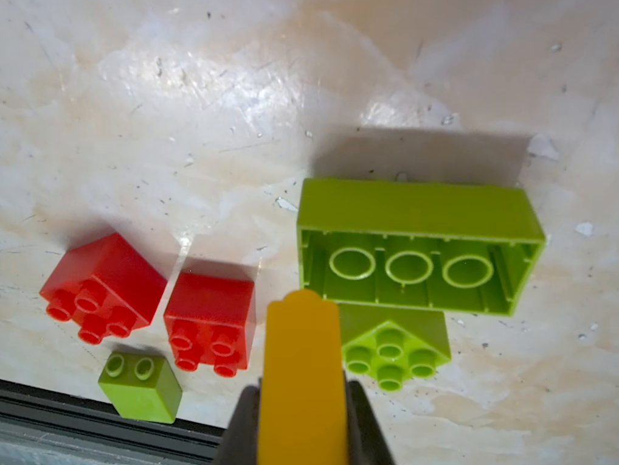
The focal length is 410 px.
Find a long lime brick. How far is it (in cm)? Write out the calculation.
Position in the image: (417, 247)
Opposite edges: (298, 236), (540, 254)
Span in pixels = sqrt((540 - 298)^2 + (254 - 236)^2) = 243 px
True span: about 6.4 cm
Distance = focal length * true span / span in pixels = 410 * 6.4 / 243 = 10.8 cm
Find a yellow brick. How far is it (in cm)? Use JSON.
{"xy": [299, 430], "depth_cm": 7.2}
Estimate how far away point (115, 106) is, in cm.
12.4
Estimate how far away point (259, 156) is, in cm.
12.8
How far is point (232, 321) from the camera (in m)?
0.15
